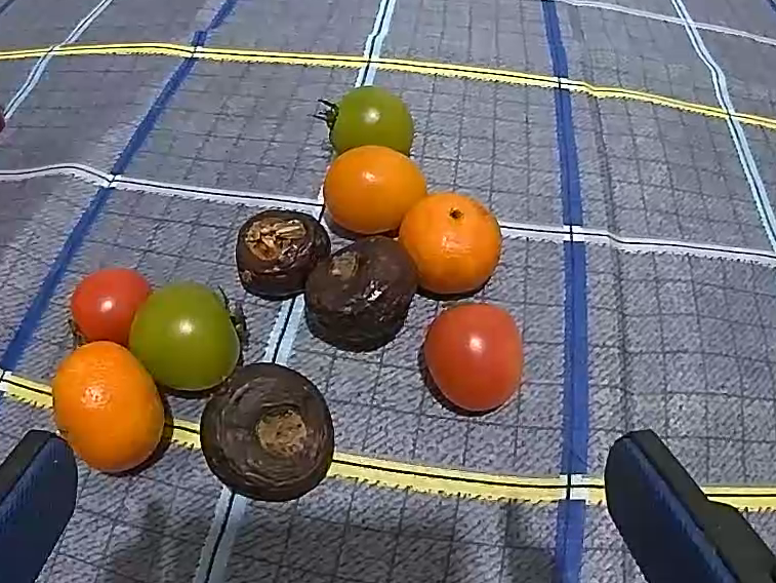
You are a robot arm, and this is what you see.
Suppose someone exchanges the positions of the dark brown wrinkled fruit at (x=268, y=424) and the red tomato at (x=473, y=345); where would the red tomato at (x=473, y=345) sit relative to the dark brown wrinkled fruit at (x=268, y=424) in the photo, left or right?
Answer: left
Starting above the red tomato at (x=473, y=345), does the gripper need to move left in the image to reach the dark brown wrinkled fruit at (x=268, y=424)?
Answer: yes
